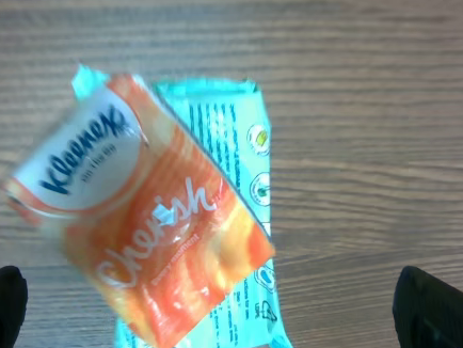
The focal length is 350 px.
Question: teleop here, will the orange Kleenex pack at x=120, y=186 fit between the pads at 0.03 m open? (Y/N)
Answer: N

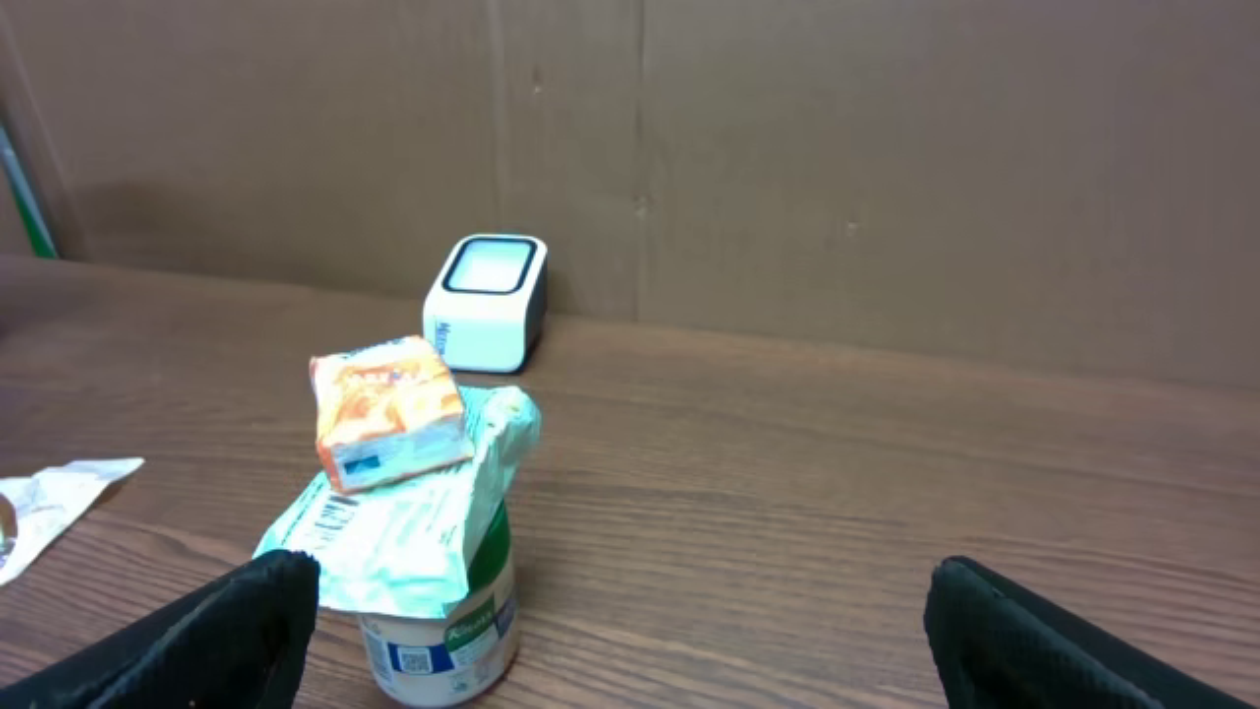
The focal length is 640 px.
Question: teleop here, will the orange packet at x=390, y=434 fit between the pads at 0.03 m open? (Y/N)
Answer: N

